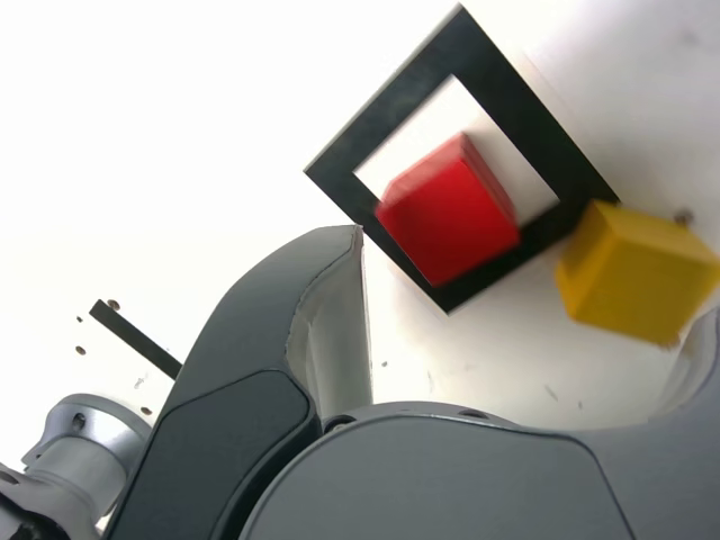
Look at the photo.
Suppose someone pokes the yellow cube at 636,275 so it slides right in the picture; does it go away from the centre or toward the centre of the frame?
away from the centre
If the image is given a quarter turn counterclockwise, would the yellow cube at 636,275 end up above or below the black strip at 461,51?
above
